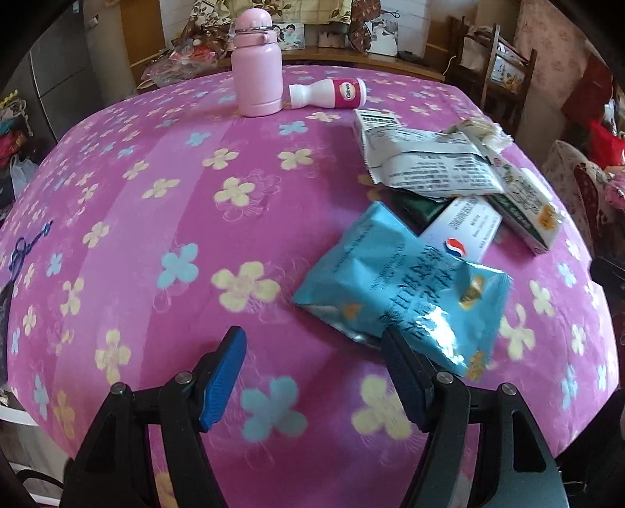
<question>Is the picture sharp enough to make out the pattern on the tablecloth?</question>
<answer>Yes, it's clear enough.</answer>
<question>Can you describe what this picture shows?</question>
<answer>A gripper reaches toward a table with a purple-pink floral cloth, holding a pink flask, a small white-and-pink bottle, a shiny blue packet, a silvery wrapper and some small boxes, with a cluttered room behind.</answer>
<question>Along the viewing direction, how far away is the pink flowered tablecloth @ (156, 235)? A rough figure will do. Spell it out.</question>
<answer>seventeen centimetres</answer>
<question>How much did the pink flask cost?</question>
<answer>I can't tell the flask's price from a photo.</answer>
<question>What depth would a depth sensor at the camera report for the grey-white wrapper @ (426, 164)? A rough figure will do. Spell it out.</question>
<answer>sixteen centimetres</answer>
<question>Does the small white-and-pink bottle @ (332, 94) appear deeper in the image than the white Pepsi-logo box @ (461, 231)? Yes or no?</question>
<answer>yes</answer>
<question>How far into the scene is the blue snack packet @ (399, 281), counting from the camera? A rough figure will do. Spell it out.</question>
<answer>twelve centimetres</answer>
